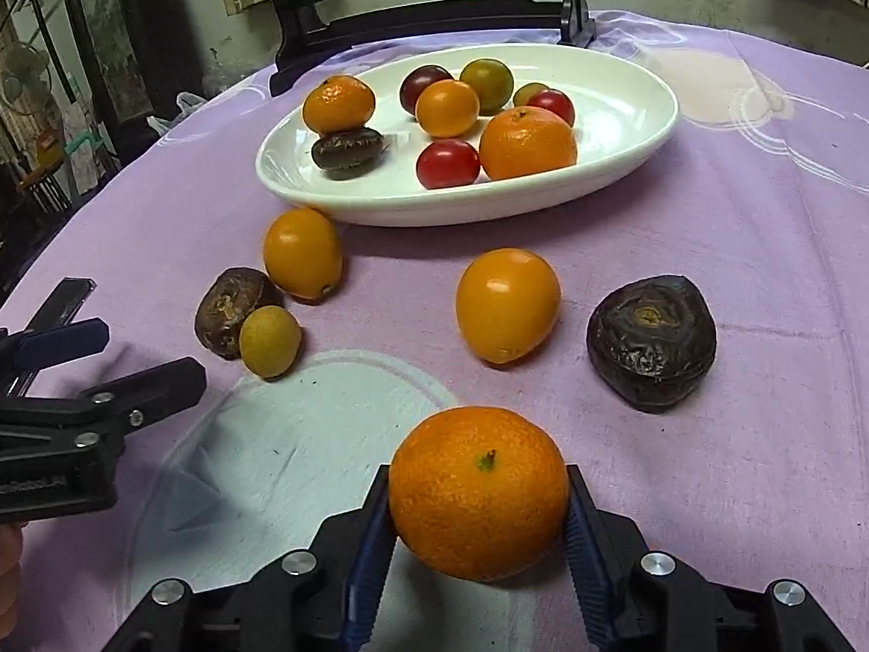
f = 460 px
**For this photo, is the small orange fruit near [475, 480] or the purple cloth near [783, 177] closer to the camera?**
the small orange fruit

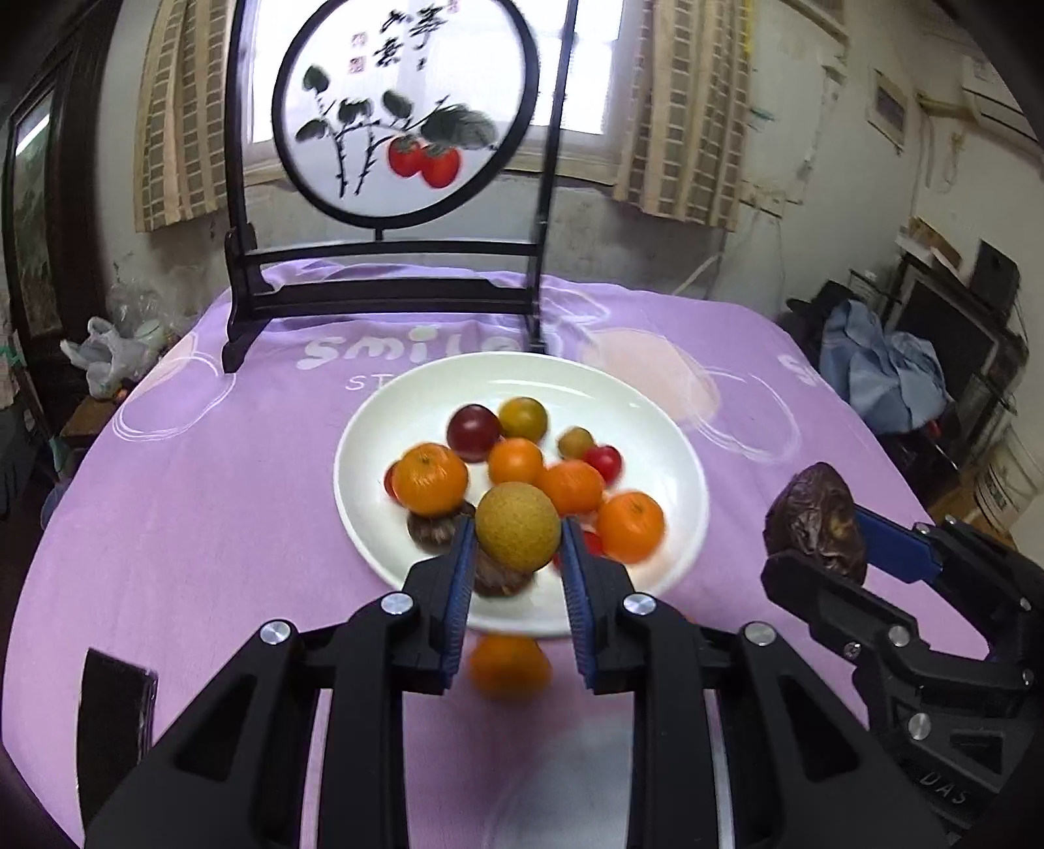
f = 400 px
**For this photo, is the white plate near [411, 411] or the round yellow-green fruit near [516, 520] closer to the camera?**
the round yellow-green fruit

